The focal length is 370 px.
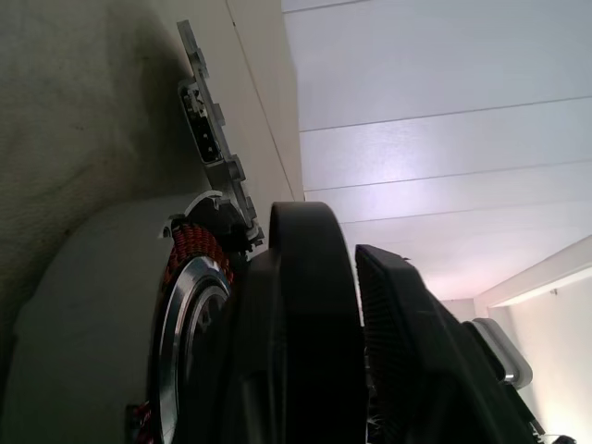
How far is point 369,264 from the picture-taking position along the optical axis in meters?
0.087

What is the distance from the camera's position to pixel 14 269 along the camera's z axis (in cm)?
7.3

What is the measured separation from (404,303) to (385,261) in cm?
1.7

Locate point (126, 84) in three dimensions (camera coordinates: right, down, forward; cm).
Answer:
(-5.2, -4.3, 11.1)

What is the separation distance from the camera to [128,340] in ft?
0.218

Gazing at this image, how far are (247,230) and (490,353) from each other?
0.180 meters

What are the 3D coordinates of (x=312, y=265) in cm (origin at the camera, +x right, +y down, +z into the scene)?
(0.4, 1.0, 8.8)

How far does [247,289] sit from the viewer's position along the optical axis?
72 mm

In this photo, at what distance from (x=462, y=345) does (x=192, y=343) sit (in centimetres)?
6.4

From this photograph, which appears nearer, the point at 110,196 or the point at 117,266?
the point at 117,266

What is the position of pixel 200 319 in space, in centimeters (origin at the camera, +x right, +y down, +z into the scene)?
(-2.7, 2.7, 10.1)

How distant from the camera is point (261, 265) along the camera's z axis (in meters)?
0.083

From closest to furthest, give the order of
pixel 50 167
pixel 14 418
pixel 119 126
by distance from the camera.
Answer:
pixel 14 418 → pixel 50 167 → pixel 119 126

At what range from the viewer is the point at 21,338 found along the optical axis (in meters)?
0.066

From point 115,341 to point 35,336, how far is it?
0.046ft

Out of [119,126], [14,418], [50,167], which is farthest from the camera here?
[119,126]

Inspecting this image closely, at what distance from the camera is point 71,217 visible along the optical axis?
0.088 metres

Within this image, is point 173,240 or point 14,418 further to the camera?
point 173,240

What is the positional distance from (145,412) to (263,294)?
29mm

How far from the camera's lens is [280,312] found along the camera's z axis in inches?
2.75

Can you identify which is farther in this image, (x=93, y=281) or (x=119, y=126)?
(x=119, y=126)

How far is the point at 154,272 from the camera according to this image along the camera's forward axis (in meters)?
0.075
